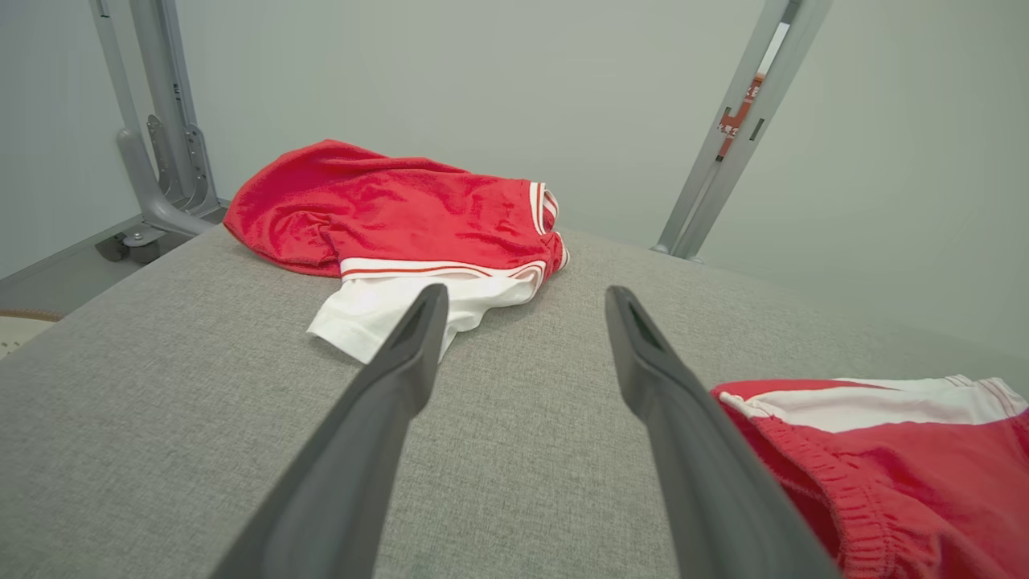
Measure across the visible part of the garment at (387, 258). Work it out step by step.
Physical size ≈ 24.4 cm
Opposite edges: (227, 227), (538, 288)
Size in pixels = √((538 − 227)² + (288 − 227)²) = 317 px
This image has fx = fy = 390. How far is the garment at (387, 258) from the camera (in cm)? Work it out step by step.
Distance from the camera = focal length × physical size ÷ size in pixels = 390 × 24.4 ÷ 317 = 30.0 cm
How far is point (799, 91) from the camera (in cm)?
58.0
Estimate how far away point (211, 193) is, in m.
0.872
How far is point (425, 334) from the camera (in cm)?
8.6
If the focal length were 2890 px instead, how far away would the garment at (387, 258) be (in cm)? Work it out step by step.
Distance from the camera = focal length × physical size ÷ size in pixels = 2890 × 24.4 ÷ 317 = 222.4 cm
